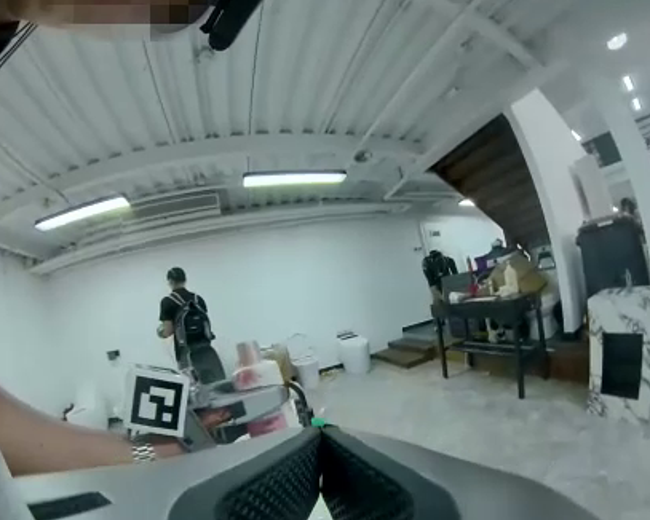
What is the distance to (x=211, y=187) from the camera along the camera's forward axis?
269.0cm

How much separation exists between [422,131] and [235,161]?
2.25 m

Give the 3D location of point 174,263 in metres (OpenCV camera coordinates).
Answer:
(-2.231, 0.001, 3.267)

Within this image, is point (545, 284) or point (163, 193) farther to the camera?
point (163, 193)

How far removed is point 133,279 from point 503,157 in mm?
5414

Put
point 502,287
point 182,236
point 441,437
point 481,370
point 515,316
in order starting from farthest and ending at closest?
point 182,236, point 481,370, point 502,287, point 515,316, point 441,437

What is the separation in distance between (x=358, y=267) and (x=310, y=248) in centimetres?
90.7

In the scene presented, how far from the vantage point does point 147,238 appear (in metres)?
2.88

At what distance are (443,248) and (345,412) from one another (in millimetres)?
4093

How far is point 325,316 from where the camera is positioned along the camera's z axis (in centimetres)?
380.5

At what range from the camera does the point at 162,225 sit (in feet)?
9.65

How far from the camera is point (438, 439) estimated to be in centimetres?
134.8

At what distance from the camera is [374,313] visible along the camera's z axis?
13.484 ft

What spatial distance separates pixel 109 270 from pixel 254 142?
9.469ft

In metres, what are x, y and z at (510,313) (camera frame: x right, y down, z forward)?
(1.500, 0.381, 1.627)

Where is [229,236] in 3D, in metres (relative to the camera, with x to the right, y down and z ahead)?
(-1.479, -0.385, 3.620)

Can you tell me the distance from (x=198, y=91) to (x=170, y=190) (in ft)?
5.07

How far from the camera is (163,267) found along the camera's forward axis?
320.2 cm

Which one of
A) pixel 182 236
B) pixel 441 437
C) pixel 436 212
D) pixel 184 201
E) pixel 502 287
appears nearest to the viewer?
pixel 441 437

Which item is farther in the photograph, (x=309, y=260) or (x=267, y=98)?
(x=309, y=260)

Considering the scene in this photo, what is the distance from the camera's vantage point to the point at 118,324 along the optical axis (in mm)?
2793

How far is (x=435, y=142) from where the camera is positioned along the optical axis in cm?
273.9
